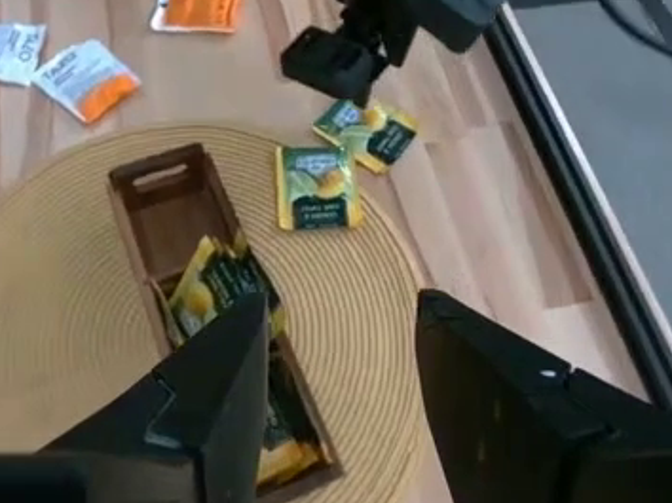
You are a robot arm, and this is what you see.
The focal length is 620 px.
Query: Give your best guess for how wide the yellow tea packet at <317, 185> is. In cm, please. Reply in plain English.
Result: The true width of the yellow tea packet at <317, 185> is 6.3 cm.
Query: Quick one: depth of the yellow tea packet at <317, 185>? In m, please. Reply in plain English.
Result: The range from the camera to the yellow tea packet at <317, 185> is 0.502 m.
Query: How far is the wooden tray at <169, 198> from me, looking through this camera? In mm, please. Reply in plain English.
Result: From the viewpoint of this photo, the wooden tray at <169, 198> is 477 mm away.
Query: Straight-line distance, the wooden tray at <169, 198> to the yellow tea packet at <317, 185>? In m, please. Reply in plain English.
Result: As the crow flies, the wooden tray at <169, 198> to the yellow tea packet at <317, 185> is 0.118 m.
